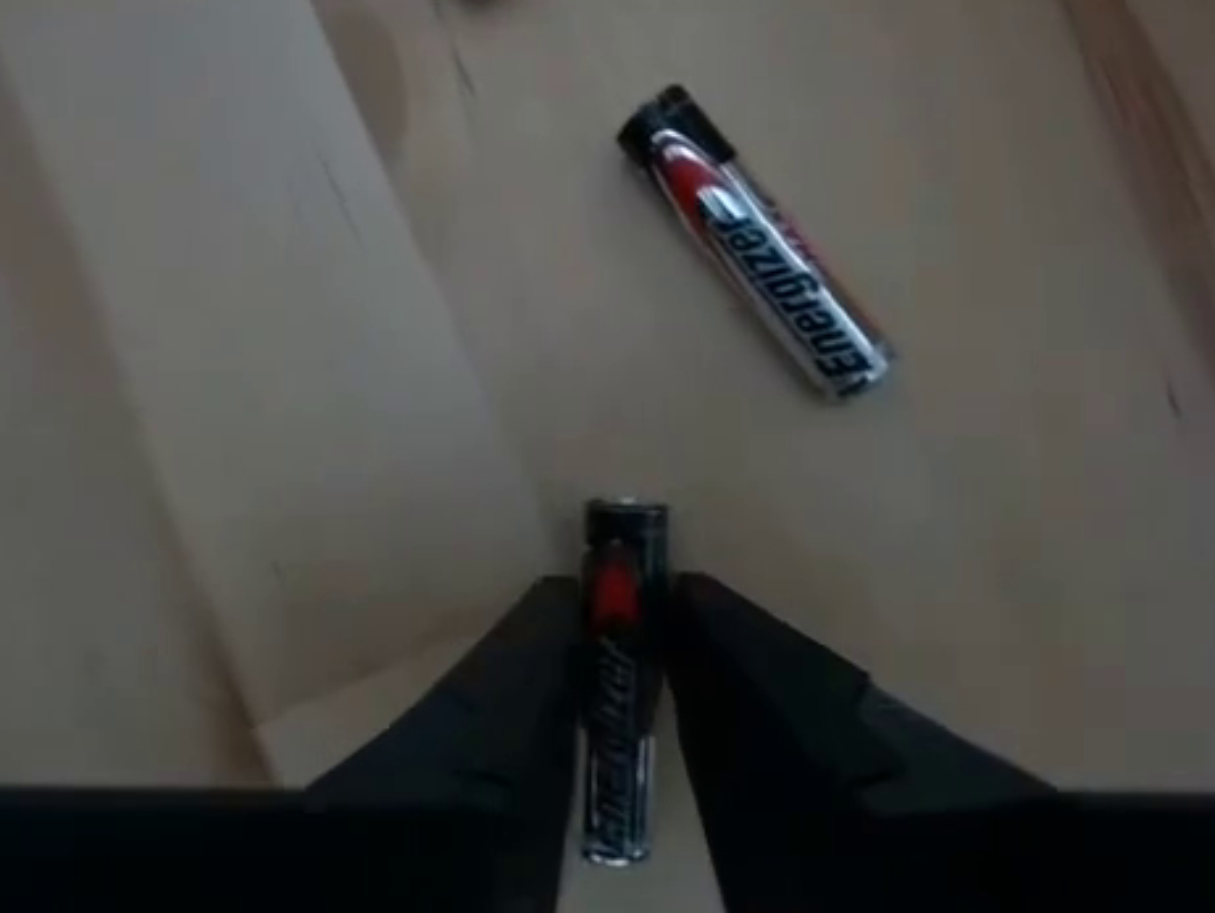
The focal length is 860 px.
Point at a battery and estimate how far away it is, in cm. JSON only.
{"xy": [674, 143], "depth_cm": 9.4}
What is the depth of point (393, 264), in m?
0.101
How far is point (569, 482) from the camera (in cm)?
10.1
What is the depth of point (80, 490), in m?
0.105
